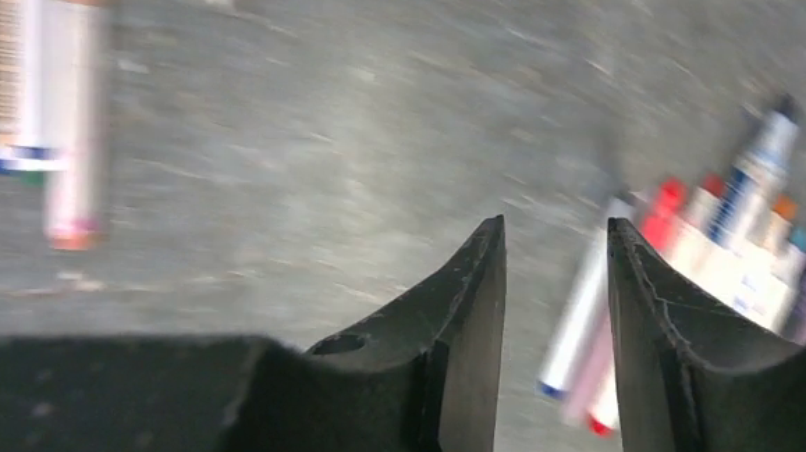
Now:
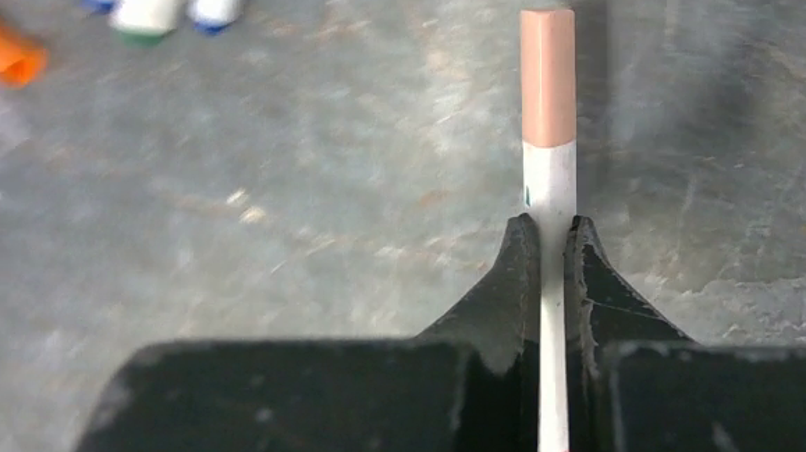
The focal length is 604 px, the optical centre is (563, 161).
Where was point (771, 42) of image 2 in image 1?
[411, 48]
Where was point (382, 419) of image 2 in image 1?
on the gripper
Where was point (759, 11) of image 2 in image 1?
[396, 32]
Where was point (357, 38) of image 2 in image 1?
[141, 121]
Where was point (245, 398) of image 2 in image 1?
on the gripper
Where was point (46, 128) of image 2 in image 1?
out of view
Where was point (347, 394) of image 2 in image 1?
on the gripper
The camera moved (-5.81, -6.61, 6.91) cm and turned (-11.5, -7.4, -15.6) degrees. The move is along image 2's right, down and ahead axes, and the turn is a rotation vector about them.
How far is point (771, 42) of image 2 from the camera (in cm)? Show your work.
Match in image 1: (411, 48)
Lens distortion: small
With the camera's turn undone = (411, 48) rotated by (11.5, 7.4, 15.6) degrees = (538, -108)
Parallax in x = 538 - 771 = -233 px
Pixels from centre = 538 - 563 = -25 px
Depth = (focal length * move right - pixels from centre * move ahead) / parallax = (604 * (-5.81) - (-25) * 6.91) / (-233) = (-3509.24 - (-172.75)) / (-233) = -3336.49 / (-233) = 14.3 cm
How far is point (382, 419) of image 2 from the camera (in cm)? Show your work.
Match in image 1: it moves with the camera, so can't triangulate
Depth: about 3.2 cm
